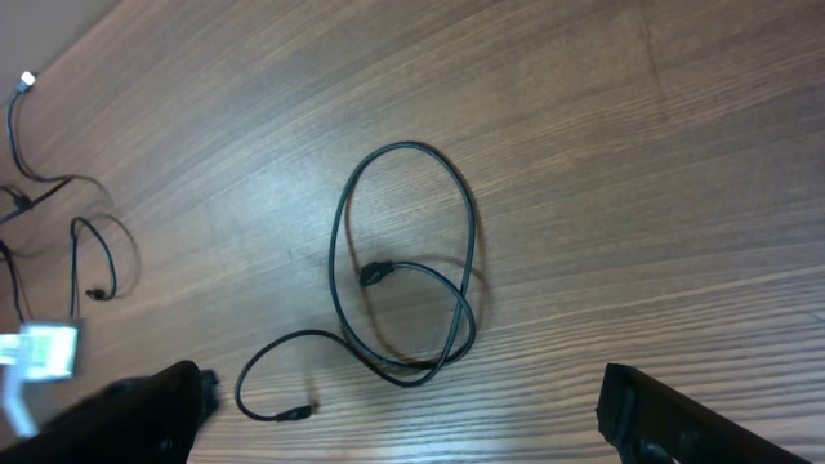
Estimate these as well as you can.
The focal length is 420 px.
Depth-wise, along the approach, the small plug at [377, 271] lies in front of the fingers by 11.6 inches.
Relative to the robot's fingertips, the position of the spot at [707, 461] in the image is lower.
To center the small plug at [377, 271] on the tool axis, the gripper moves 1.3 inches left and 5.5 inches down.
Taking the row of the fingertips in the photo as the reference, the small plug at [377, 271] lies above it.
